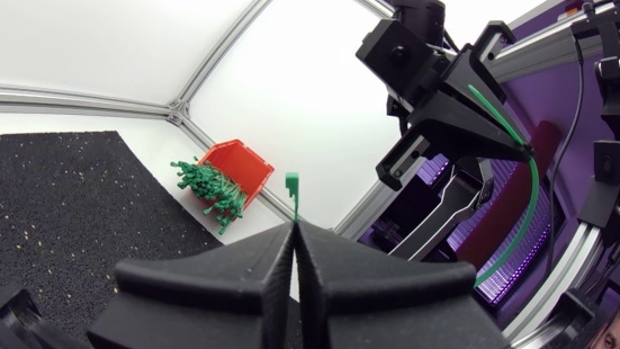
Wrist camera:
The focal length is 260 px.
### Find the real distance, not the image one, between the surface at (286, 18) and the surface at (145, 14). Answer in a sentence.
The real-world distance between the surface at (286, 18) and the surface at (145, 14) is approximately 48.7 cm.

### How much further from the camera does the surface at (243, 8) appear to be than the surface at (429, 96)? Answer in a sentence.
The front-to-back separation from the surface at (429, 96) back to the surface at (243, 8) is 56.7 cm.

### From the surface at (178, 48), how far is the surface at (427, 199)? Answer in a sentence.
From the surface at (178, 48) to the surface at (427, 199) it is 188.7 cm.

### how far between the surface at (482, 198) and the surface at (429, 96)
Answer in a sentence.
The distance from the surface at (482, 198) to the surface at (429, 96) is 33.6 cm.

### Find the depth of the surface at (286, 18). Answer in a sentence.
The z-distance from the camera to the surface at (286, 18) is 75.8 cm.

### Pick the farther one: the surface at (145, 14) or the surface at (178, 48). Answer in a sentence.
From the camera's viewpoint, the farther of the surface at (145, 14) and the surface at (178, 48) is the surface at (178, 48).

